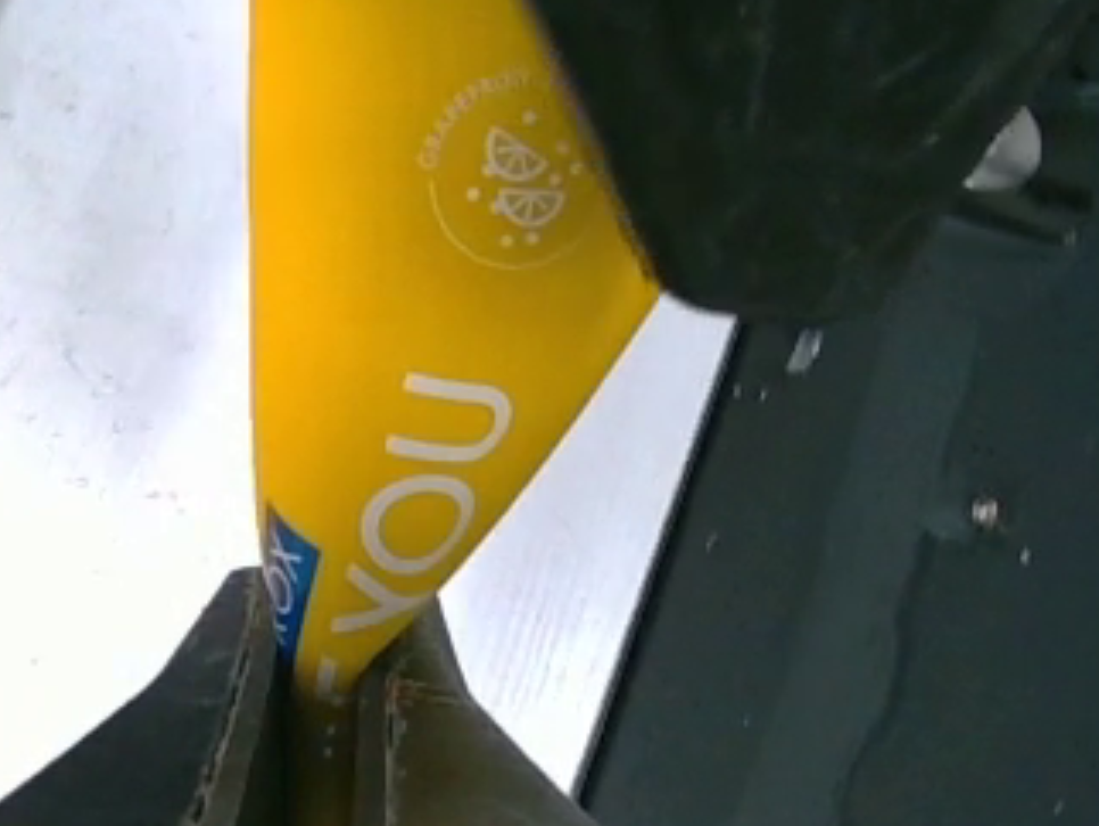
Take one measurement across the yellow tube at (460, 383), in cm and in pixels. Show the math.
Physical size ≈ 2.7 cm
Endpoints: (253, 387), (598, 381)
Size in pixels = √((598 - 253)² + (387 - 381)²) = 345 px
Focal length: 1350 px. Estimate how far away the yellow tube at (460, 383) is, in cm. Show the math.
Distance = focal length × physical size / size in pixels = 1350 × 2.7 / 345 = 10.6 cm
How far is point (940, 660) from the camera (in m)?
0.360
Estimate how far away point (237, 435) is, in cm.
35.5
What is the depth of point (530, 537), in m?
0.357
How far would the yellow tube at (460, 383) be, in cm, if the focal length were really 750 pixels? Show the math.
Distance = focal length × physical size / size in pixels = 750 × 2.7 / 345 = 5.9 cm
